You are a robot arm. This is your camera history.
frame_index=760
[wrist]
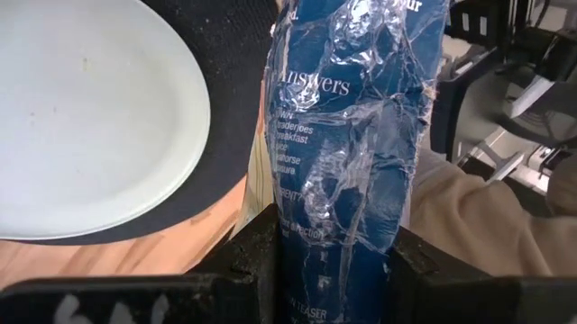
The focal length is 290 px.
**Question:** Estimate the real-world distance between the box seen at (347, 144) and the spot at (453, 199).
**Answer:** About 0.766 m.

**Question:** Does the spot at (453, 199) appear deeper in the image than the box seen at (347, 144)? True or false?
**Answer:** True.

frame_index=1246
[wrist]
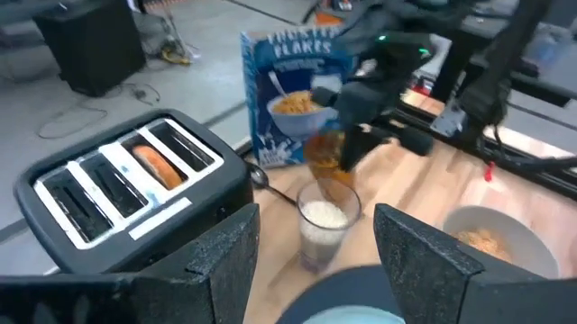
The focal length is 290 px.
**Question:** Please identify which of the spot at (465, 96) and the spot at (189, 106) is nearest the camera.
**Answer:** The spot at (465, 96).

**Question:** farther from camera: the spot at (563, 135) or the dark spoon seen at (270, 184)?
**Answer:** The spot at (563, 135).

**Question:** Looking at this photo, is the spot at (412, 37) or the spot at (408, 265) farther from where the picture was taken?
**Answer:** The spot at (412, 37).

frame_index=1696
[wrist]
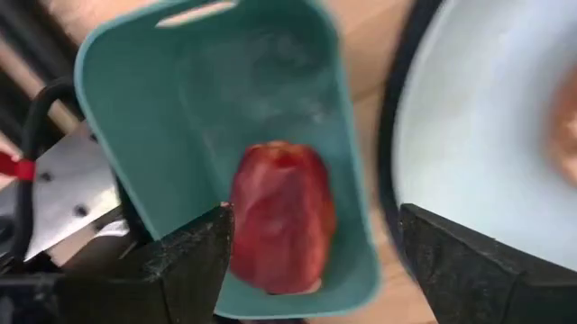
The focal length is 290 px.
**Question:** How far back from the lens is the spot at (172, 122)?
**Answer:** About 0.164 m.

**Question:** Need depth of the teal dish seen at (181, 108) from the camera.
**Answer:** About 0.172 m.

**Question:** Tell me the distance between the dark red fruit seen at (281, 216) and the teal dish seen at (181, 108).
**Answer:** About 0.087 m.

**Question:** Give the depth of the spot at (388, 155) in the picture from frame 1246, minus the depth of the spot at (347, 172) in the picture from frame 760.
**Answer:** 0.620 m.

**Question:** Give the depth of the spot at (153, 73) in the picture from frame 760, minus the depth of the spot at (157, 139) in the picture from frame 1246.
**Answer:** -0.147 m.

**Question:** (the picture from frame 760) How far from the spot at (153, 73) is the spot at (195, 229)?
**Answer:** About 0.254 m.

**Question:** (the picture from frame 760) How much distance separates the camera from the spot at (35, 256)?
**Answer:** About 0.339 m.

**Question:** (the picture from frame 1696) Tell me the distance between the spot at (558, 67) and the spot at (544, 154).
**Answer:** About 0.048 m.

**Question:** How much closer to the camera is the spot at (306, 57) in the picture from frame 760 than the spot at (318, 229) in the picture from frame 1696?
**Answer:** 0.089 m.

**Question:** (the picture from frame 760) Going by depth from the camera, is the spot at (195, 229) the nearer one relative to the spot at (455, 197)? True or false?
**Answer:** True.

